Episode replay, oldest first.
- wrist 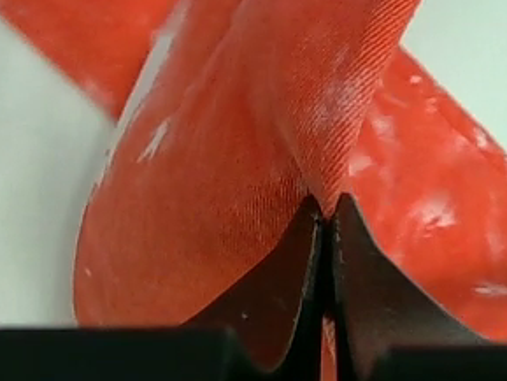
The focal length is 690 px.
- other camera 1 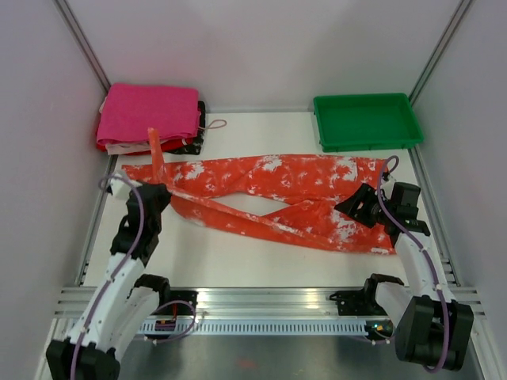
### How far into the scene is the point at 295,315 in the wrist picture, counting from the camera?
3in

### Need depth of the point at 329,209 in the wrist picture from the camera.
5in

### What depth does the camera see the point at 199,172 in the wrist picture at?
7in

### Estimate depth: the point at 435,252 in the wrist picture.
16in

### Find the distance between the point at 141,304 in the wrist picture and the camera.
8in

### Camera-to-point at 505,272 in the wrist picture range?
17in

